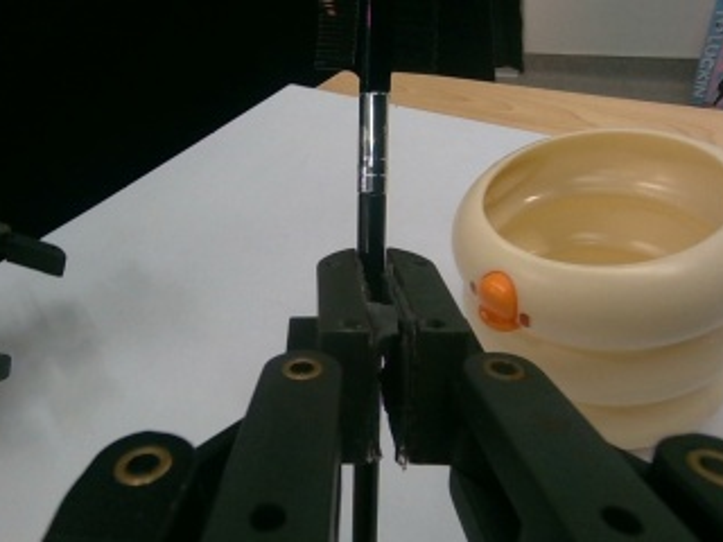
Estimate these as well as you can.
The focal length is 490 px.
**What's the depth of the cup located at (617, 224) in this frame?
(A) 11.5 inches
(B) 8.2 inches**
B

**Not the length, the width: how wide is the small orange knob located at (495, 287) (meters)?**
0.012 meters

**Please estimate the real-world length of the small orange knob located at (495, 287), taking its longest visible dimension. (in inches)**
0.8 inches

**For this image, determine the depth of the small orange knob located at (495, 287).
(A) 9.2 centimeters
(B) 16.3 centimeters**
B

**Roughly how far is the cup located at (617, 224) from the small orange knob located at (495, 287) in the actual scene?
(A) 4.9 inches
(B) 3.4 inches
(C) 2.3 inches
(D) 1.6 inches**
B

